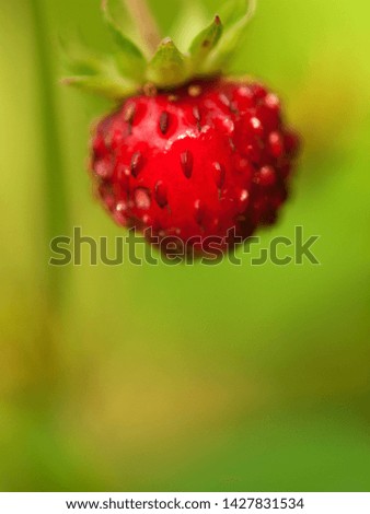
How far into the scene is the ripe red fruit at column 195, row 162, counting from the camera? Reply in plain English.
The ripe red fruit at column 195, row 162 sits about 6.7cm away.
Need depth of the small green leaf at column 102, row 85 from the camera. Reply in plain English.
I'd say 6.9cm.
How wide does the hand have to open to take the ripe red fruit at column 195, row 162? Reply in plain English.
About 1.2cm.
